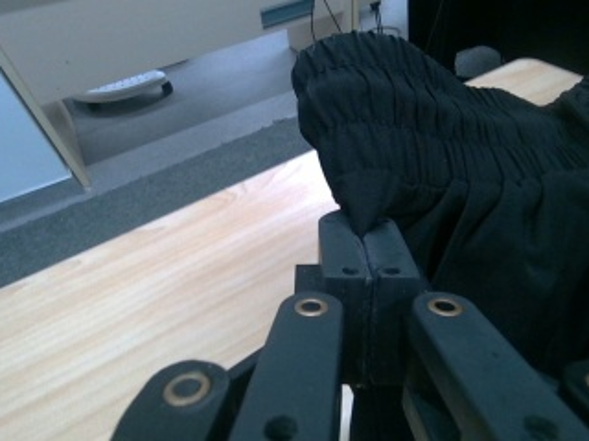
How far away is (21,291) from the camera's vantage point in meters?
0.38

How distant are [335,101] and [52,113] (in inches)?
60.54

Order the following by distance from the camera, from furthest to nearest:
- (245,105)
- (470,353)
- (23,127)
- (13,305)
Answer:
1. (245,105)
2. (23,127)
3. (13,305)
4. (470,353)

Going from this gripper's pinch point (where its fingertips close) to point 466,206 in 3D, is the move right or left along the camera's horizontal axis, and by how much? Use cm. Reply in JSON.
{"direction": "right", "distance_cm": 4.7}

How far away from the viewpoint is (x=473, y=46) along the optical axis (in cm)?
147.7

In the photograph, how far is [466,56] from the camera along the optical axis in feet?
4.92

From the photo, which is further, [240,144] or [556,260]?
[240,144]

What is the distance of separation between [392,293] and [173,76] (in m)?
2.06

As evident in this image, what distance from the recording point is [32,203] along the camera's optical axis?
140.7cm

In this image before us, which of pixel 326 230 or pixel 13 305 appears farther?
pixel 13 305

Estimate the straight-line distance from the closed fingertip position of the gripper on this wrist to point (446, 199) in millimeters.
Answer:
49

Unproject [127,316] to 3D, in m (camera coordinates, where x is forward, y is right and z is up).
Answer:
(0.352, -0.144, -0.084)

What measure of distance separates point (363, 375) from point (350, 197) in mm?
51

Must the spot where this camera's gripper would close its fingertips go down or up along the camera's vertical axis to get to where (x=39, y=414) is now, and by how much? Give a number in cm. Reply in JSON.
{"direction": "down", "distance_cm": 13.8}

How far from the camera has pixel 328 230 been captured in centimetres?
10.9

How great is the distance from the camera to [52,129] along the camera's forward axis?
1.28 m

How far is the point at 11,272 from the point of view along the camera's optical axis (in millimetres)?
1213

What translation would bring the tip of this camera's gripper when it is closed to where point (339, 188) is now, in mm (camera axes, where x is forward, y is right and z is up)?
(8, -1, 17)

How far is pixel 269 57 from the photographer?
6.426 ft

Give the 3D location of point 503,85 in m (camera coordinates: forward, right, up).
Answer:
(0.549, 0.295, 0.191)

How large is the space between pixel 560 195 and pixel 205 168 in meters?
1.36

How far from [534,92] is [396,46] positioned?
0.49 metres

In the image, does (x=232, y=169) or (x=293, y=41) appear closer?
(x=232, y=169)

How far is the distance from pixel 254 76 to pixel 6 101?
989 mm

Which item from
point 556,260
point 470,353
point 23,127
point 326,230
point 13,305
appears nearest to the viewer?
point 470,353

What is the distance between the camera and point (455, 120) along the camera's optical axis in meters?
0.15

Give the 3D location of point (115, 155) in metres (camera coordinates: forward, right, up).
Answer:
(1.554, -0.685, 0.250)
